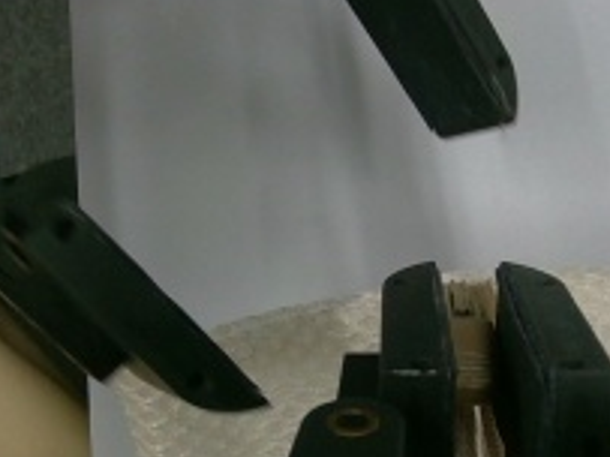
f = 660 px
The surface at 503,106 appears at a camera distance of 14.2 centimetres.
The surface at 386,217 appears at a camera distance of 18.5 centimetres.
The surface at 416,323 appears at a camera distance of 7.7 centimetres.
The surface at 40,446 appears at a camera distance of 22.4 centimetres.
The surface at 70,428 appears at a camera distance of 22.9 centimetres.
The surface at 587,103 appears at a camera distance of 18.5 centimetres.
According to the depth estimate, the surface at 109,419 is 18.1 centimetres from the camera.
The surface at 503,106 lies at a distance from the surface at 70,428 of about 17.6 centimetres.
